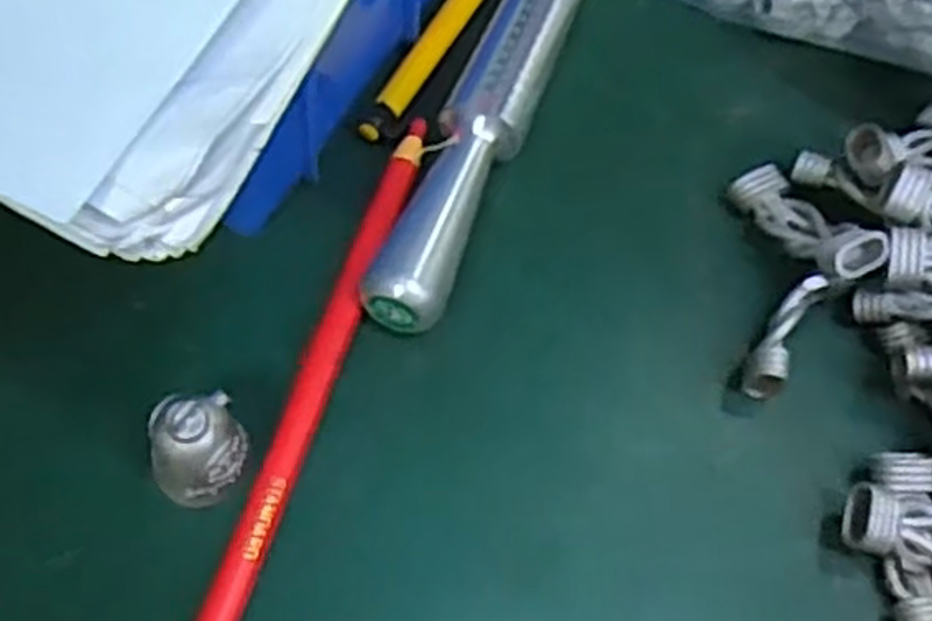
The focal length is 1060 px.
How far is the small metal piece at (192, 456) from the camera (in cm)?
25.6
